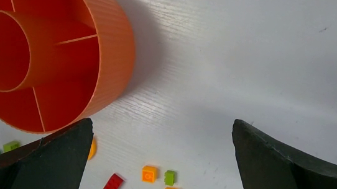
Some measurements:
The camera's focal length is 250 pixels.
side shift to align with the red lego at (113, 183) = Left by 0.067 m.
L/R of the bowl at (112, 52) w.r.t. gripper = Left.
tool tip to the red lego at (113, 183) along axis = 0.030 m.
